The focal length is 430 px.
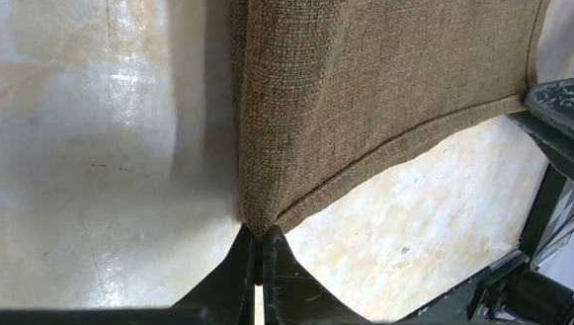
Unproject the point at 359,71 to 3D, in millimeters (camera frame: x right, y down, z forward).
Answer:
(29, -36, 174)

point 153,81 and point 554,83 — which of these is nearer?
point 153,81

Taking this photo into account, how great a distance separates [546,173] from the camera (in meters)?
0.457

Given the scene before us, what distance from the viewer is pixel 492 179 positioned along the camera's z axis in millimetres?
354

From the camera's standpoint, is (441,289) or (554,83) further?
(441,289)

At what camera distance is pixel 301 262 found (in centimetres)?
20.9

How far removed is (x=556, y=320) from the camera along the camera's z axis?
1.558 ft

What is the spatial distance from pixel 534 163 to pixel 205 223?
14.85 inches

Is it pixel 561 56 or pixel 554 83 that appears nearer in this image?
pixel 554 83

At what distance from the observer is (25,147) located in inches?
3.95

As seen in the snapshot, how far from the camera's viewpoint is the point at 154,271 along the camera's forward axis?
0.475 ft

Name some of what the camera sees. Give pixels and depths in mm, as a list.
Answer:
- napkin [379, 42]: 176 mm

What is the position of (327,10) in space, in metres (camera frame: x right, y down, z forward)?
(0.012, -0.045, 0.130)

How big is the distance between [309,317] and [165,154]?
0.076 meters

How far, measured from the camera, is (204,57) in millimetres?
125

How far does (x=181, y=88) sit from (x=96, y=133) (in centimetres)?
2.7

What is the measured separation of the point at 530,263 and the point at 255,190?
19.41 inches

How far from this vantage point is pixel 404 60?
0.632 ft
